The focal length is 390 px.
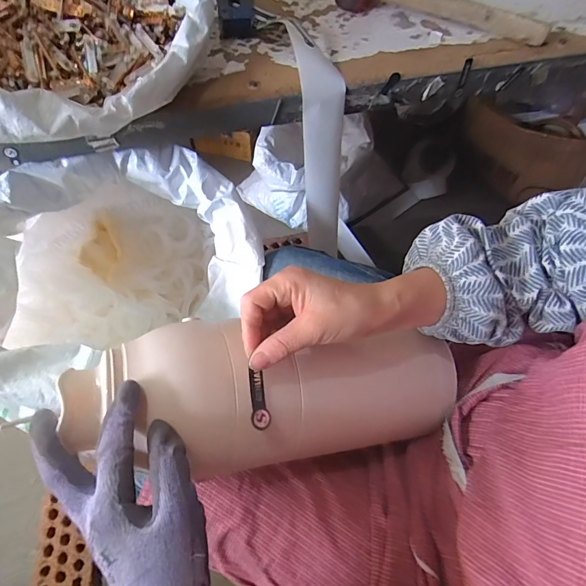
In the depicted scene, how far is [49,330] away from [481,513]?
1.764ft

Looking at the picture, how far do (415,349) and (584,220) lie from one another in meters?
0.17

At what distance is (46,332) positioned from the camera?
1.696 ft

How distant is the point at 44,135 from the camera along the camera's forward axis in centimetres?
35.1

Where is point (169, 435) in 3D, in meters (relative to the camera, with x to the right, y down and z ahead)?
(-0.082, 0.094, 0.254)

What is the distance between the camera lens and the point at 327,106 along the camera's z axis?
0.49m

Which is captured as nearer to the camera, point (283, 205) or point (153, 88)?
point (153, 88)

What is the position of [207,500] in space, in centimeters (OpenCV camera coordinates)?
(-7.8, 18.7, 34.9)

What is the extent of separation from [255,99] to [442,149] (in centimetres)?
115.6

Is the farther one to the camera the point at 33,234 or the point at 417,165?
the point at 417,165

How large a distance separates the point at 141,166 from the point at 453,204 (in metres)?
1.10

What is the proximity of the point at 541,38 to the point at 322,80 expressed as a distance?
320 mm

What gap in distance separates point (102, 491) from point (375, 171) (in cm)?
121.9

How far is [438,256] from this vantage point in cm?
33.2

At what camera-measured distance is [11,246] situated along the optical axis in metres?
0.46

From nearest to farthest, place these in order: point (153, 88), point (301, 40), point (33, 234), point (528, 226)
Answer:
point (528, 226) < point (153, 88) < point (301, 40) < point (33, 234)

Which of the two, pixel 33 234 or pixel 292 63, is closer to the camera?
pixel 292 63

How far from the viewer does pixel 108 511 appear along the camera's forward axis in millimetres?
223

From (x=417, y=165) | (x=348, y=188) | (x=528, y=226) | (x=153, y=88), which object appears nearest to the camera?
(x=528, y=226)

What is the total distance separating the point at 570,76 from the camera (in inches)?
23.17

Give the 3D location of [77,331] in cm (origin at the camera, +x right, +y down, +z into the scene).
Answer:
(-29.2, 5.2, 51.3)

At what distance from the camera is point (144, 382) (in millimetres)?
271

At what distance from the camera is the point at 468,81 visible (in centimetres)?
53.3
